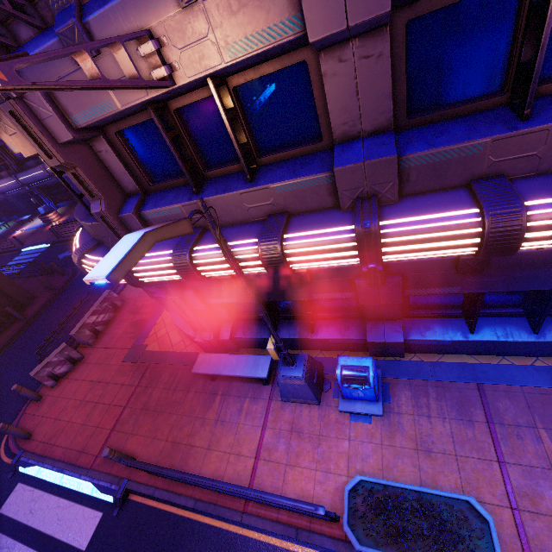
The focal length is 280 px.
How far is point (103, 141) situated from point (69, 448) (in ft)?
30.1

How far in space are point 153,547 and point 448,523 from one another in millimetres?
6243

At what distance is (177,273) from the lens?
5.63 m

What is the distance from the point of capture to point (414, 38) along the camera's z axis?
11.6 ft

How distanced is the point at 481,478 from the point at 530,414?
1710 millimetres

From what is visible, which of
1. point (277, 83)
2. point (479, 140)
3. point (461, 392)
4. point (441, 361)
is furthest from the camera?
point (441, 361)

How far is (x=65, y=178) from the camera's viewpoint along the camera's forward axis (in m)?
28.8

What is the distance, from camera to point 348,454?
616 cm

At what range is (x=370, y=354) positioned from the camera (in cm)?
750

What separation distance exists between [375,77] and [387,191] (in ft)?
4.90

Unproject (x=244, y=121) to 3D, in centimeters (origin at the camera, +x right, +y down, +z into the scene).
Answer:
(-53, -258, 461)

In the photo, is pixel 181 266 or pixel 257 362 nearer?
pixel 181 266

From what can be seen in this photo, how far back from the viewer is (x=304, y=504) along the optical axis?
4762 mm

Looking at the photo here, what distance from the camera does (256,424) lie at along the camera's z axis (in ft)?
23.9

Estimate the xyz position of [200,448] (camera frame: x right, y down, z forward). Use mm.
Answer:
(-1995, 4572, 7297)

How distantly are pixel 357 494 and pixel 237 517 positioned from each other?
9.17 feet

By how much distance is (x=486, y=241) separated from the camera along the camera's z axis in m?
3.54

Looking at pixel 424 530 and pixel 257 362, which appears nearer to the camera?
pixel 424 530

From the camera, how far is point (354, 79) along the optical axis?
374cm

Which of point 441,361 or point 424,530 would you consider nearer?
point 424,530

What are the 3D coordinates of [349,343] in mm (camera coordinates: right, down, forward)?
(2032, 1866, 7605)

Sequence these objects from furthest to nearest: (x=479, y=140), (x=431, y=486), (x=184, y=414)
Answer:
(x=184, y=414) → (x=431, y=486) → (x=479, y=140)

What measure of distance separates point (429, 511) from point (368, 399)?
2.27 metres
